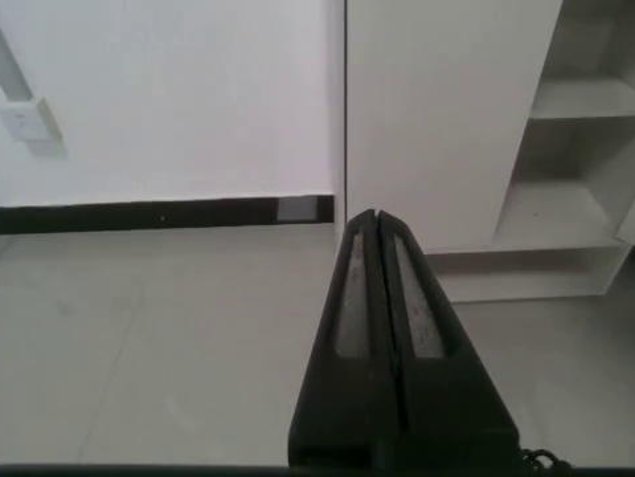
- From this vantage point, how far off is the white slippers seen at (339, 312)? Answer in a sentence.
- The camera can't see the white slippers from here.
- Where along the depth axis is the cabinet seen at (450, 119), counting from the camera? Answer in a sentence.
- As far as I can tell, the cabinet seen at (450, 119) is 61cm from the camera.
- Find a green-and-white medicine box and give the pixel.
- I'd need a view that shows the green-and-white medicine box, and this one doesn't.
